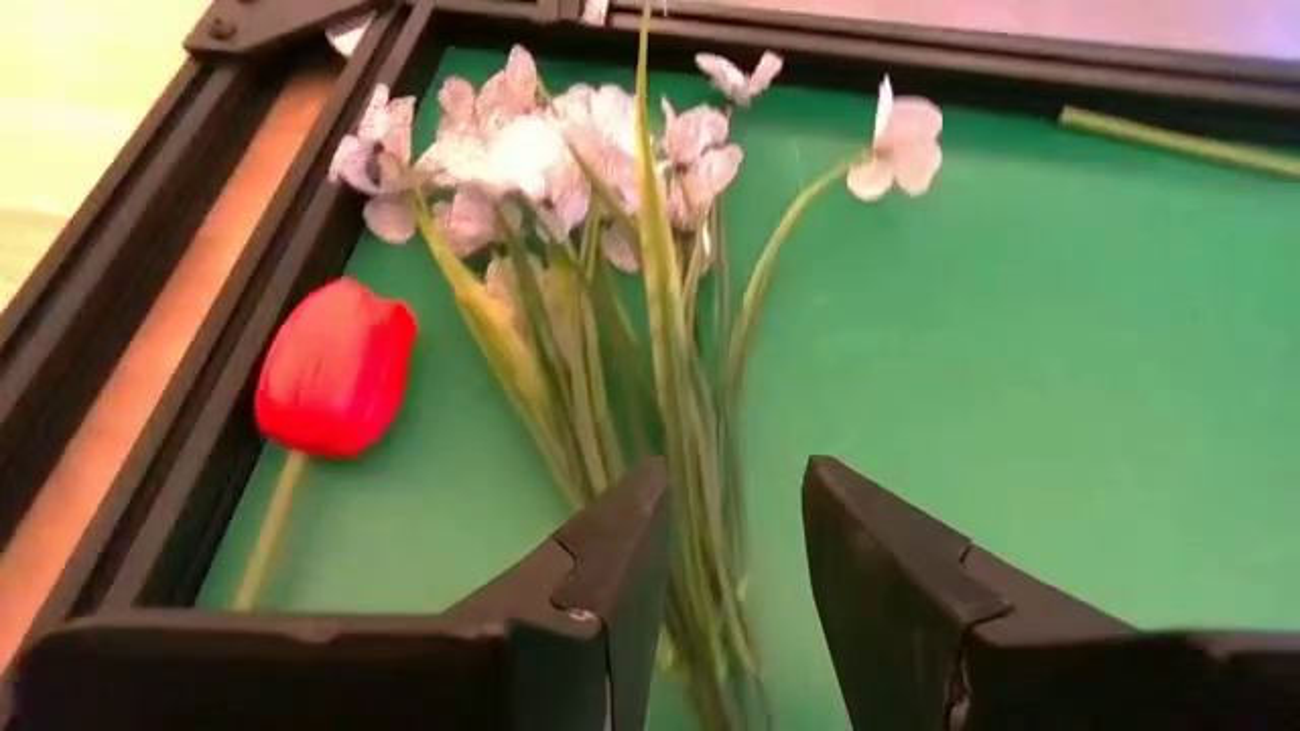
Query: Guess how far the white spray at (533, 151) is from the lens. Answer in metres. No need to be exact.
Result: 0.21 m
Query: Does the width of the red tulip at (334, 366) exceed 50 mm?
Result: no
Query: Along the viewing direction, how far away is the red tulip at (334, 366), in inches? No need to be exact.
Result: 7 in
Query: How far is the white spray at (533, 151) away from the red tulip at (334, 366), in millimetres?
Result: 89 mm
